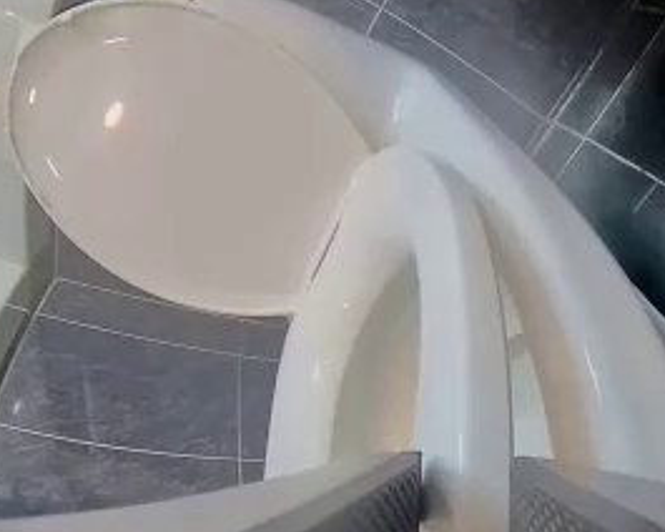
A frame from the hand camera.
closer to viewer the spot at pixel (124,259) vs the spot at pixel (503,81) - The spot at pixel (124,259).
the spot at pixel (317,269) or the spot at pixel (387,33) in front - The spot at pixel (317,269).
the spot at pixel (455,26) camera distance - 56 centimetres.
